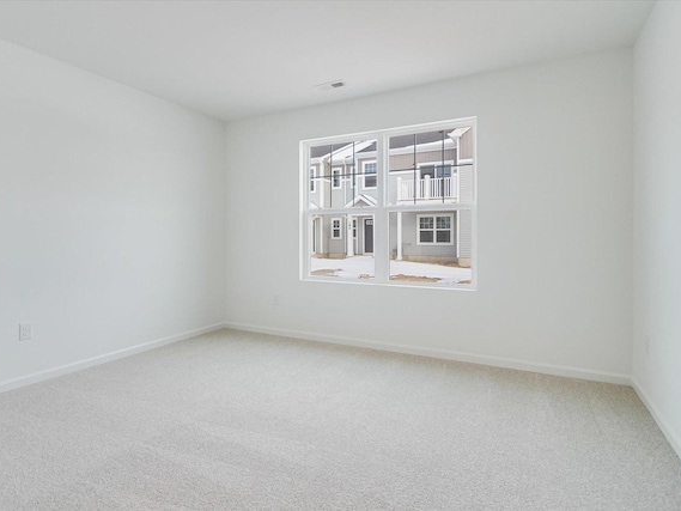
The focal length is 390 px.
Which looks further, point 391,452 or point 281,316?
point 281,316

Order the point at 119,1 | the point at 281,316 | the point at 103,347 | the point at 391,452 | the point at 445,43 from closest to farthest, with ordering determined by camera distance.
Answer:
the point at 391,452, the point at 119,1, the point at 445,43, the point at 103,347, the point at 281,316

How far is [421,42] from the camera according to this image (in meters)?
2.81

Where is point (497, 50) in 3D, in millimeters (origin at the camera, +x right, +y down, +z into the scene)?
(1205, -1569, 2936)

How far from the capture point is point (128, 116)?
3.71 m

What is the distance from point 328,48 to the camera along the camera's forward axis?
2912mm

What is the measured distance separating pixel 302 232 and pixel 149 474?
114 inches

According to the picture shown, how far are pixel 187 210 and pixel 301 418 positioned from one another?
2.87 metres

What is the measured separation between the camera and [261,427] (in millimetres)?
2269

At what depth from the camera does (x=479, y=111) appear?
133 inches

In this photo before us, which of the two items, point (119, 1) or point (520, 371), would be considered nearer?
point (119, 1)

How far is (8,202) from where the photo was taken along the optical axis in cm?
286

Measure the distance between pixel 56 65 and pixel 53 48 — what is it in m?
0.23

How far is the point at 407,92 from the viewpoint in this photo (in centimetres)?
370

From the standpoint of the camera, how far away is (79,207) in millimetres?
3307

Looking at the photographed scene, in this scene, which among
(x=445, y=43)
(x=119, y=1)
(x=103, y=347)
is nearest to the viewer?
(x=119, y=1)

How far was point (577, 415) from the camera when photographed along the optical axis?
2373 millimetres

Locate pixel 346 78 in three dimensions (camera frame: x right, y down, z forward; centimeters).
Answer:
(6, -159, 346)

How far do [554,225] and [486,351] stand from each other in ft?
3.97

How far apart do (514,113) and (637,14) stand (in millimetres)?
962

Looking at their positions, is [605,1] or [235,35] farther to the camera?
[235,35]

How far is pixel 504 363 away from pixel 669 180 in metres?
1.84

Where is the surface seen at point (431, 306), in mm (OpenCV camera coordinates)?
(861, 486, 3620)
